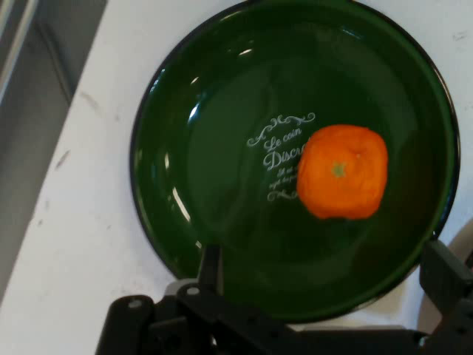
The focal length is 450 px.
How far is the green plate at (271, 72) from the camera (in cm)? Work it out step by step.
Real size ≈ 22.3 cm
Edges: (144, 96), (449, 209)
Apparent size = sqrt((449 - 144)^2 + (209 - 96)^2) = 325 px
Distance = focal length * real size / apparent size = 450 * 22.3 / 325 = 30.9 cm
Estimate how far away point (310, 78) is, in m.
0.335
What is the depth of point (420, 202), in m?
0.293
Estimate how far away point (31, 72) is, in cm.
49.1
